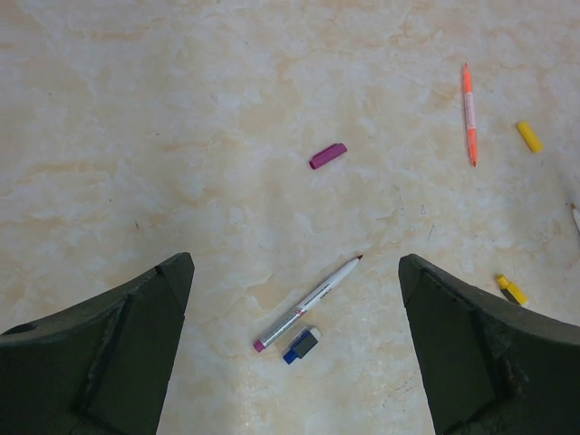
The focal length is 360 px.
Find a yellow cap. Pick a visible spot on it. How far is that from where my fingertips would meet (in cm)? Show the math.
Where the fingertips would meet: at (296, 263), depth ≈ 14.9 cm
Yellow cap: at (535, 144), depth ≈ 42.8 cm
Ahead = object depth - fingertip depth = 42.8 - 14.9 = 27.9 cm
Right of the fingertips ≈ 29.3 cm
Down from the fingertips ≈ -10.9 cm
Distance = sqrt(ahead^2 + right^2 + down^2) = sqrt(27.9^2 + 29.3^2 + (-10.9)^2) = 41.9 cm
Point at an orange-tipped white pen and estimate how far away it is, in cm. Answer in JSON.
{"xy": [468, 91], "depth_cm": 42.9}
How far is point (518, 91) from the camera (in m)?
0.453
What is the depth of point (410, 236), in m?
0.374
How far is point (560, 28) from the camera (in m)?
0.496
